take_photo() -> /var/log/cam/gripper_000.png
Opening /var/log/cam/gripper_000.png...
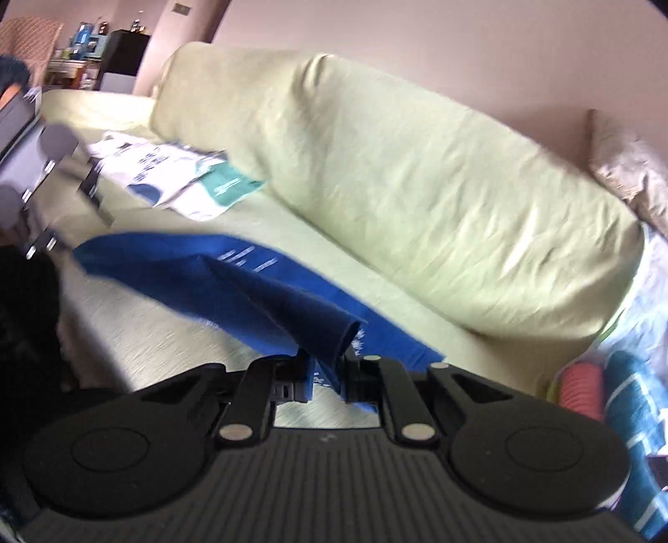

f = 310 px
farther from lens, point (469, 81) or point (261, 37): point (261, 37)
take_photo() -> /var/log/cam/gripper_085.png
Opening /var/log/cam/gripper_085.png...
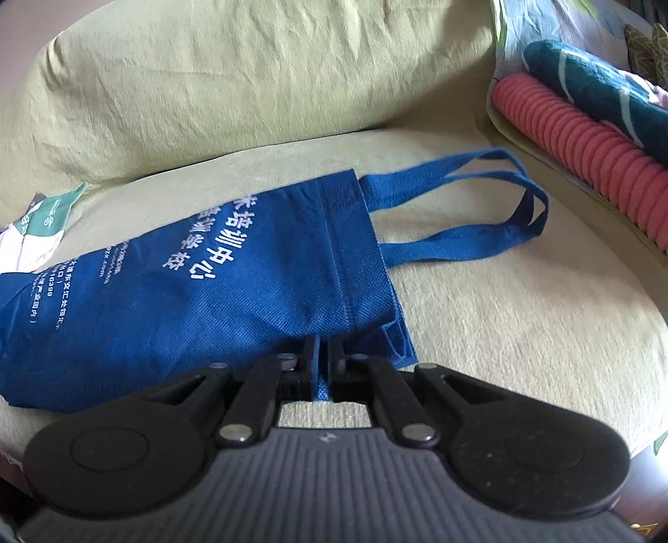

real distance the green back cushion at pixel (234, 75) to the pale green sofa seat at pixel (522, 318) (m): 0.614
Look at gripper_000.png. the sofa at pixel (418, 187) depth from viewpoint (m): 0.608
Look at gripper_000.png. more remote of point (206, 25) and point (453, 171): point (206, 25)
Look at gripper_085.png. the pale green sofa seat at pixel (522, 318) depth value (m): 0.188
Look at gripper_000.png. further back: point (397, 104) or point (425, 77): point (425, 77)
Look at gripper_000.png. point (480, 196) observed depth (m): 0.572
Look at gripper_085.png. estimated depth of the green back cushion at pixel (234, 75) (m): 0.504
